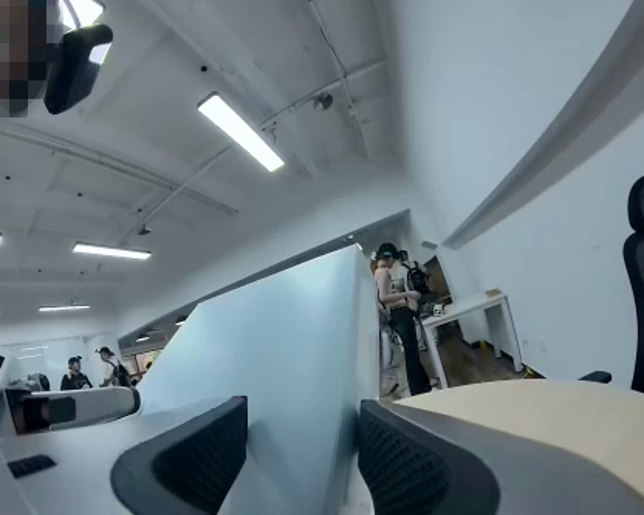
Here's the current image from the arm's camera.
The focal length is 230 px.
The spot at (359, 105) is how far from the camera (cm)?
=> 244.2
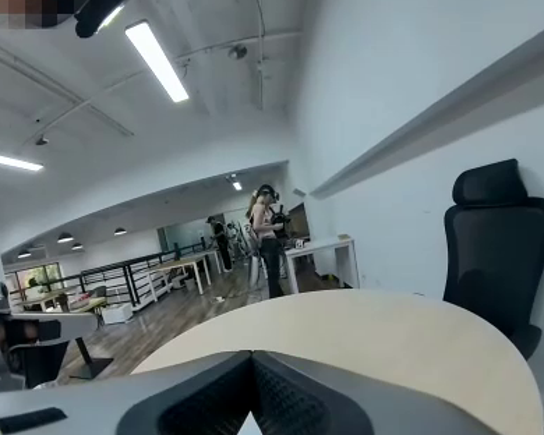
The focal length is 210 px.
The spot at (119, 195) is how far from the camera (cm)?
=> 344.9
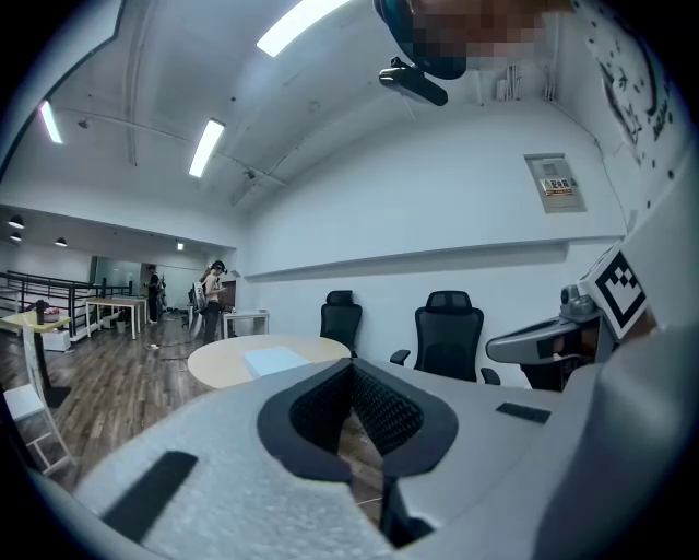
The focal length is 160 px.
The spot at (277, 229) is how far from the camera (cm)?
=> 266.5
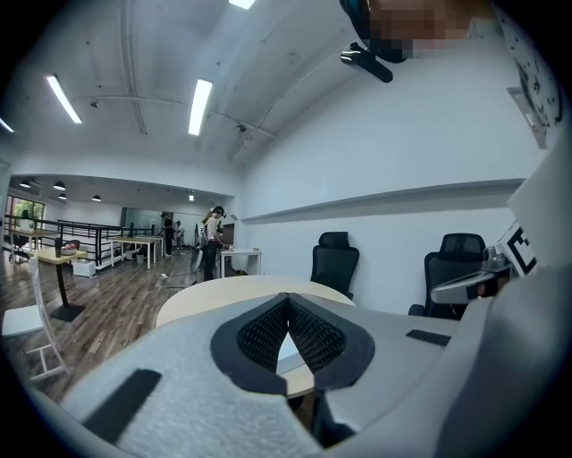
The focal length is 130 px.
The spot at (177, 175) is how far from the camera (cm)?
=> 270.0
